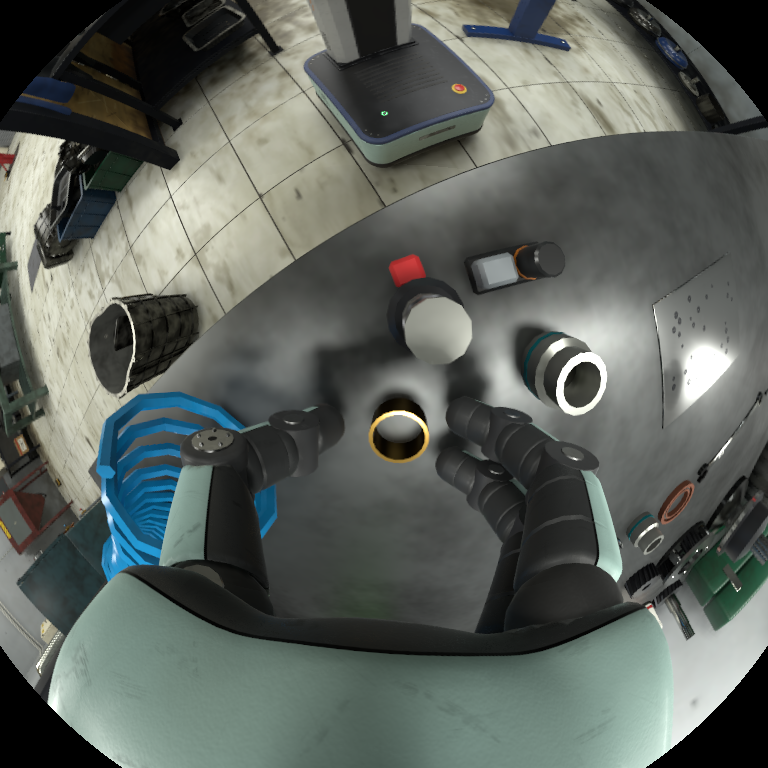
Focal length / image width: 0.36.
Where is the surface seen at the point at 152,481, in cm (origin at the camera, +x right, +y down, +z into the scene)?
(-18.8, 7.9, 16.3)

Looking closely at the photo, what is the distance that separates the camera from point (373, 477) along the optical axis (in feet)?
0.580

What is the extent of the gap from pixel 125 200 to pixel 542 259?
2.003 metres

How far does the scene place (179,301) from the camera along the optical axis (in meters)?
0.951

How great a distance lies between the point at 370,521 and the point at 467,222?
204 mm

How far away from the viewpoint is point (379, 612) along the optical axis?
24.7cm

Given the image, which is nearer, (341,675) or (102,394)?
(341,675)

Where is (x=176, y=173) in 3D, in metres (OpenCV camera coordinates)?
(-1.028, -1.043, 0.830)

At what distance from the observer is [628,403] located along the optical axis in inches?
5.79

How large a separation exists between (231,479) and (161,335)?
1128 mm

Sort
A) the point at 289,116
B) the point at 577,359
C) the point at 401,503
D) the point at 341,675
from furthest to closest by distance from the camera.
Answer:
the point at 289,116
the point at 401,503
the point at 577,359
the point at 341,675

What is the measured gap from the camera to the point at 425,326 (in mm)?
66

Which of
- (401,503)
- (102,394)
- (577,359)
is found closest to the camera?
(577,359)

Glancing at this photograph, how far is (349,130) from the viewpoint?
0.664 m

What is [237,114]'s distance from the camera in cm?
73.2

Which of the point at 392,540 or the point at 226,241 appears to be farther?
the point at 226,241

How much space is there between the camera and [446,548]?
0.198m

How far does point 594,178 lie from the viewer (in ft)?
0.335

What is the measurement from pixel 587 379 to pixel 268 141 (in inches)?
53.69

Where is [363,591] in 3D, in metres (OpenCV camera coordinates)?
(-0.021, 0.211, 0.230)

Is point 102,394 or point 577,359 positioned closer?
point 577,359

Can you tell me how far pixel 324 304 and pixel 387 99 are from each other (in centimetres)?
91.8
